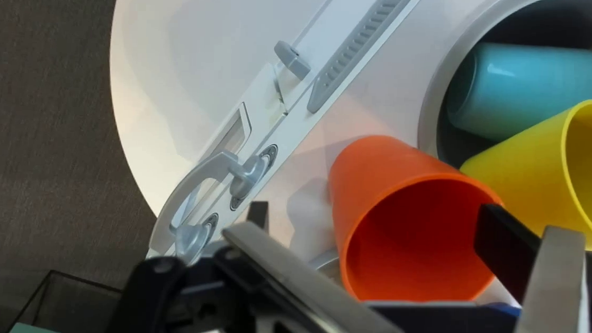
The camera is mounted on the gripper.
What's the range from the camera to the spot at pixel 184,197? 359 millimetres
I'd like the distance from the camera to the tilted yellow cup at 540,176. 189 millimetres
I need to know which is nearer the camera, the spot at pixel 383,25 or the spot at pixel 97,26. the spot at pixel 383,25
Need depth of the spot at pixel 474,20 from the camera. 211 millimetres
